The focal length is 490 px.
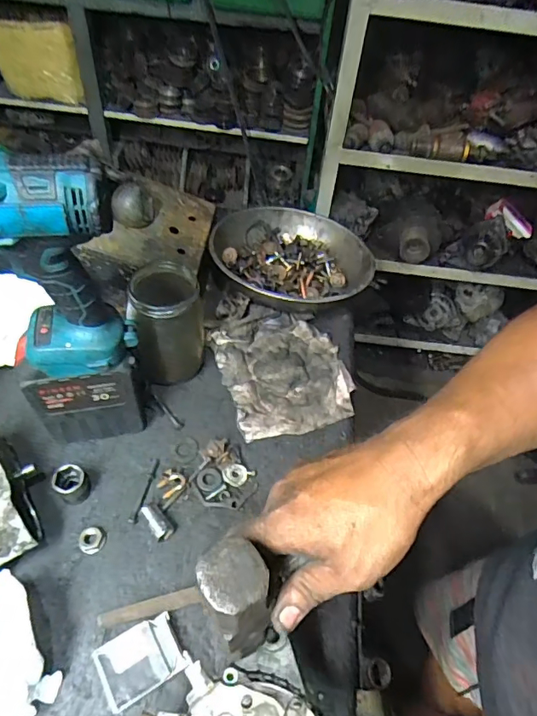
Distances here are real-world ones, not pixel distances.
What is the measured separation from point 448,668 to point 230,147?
57.80 inches

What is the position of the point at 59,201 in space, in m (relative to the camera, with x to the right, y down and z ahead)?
(-0.148, -0.111, 0.347)

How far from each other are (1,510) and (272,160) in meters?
1.360

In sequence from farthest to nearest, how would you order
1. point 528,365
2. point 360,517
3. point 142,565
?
point 142,565 → point 528,365 → point 360,517

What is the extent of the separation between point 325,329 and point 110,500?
0.372m

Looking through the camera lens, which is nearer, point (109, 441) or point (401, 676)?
point (109, 441)

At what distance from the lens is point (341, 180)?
1.306 metres

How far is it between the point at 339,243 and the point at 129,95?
941mm

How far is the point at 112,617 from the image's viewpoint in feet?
1.529

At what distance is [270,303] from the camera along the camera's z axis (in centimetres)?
68.2

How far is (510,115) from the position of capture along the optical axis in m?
1.209

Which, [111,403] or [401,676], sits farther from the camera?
[401,676]

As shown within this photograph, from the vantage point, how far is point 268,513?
32.3cm

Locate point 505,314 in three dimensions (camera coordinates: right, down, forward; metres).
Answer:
(0.801, -0.145, 1.652)

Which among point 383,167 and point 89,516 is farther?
point 383,167

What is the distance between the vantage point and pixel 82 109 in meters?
1.416

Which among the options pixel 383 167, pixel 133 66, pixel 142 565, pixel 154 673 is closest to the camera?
pixel 154 673

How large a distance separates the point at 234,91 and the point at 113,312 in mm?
1123

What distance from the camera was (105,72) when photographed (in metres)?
1.360

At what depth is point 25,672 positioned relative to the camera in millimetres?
406

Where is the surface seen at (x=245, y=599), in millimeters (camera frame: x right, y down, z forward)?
(-13, 138, 279)

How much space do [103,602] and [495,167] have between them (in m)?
1.232

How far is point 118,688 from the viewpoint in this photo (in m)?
0.421
